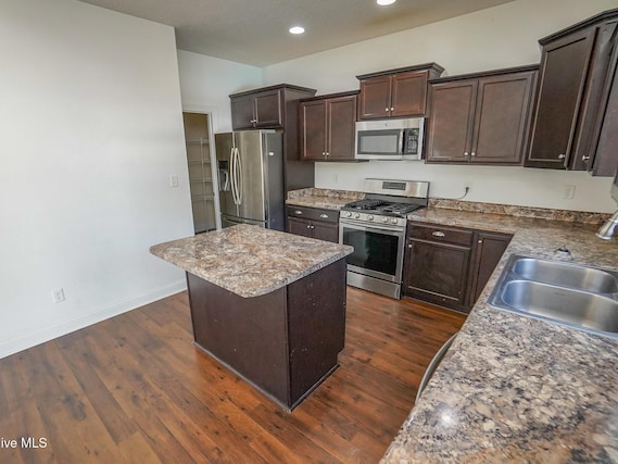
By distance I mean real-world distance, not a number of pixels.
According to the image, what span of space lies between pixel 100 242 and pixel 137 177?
0.72 metres

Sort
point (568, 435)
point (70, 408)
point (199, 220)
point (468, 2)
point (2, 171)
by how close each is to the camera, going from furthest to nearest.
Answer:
point (199, 220), point (468, 2), point (2, 171), point (70, 408), point (568, 435)

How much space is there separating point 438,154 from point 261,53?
2616 millimetres

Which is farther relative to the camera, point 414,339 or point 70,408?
point 414,339

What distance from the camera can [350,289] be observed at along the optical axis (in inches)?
144

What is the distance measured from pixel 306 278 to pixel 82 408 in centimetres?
166

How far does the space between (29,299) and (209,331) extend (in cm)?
160

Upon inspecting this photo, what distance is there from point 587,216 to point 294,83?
3663 millimetres

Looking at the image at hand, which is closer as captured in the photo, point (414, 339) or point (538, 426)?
point (538, 426)

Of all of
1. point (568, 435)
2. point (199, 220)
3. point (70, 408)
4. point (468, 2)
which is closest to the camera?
point (568, 435)

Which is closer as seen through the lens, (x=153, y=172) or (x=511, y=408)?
(x=511, y=408)

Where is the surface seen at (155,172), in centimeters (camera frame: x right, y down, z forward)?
(-159, -62, 320)

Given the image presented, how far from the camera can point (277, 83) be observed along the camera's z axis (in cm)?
465

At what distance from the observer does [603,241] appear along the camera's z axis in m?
2.31

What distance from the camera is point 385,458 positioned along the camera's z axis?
0.65m

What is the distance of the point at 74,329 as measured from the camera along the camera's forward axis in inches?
110

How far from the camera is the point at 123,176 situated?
296 cm

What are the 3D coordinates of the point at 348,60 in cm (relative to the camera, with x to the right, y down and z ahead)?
(48, -213, 393)

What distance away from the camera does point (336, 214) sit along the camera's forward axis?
3.68m

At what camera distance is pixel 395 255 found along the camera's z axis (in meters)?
3.30

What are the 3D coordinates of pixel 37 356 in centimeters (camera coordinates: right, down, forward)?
(-218, 100, 243)

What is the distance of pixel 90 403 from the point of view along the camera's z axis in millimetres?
1976

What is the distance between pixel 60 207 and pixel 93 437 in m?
1.86
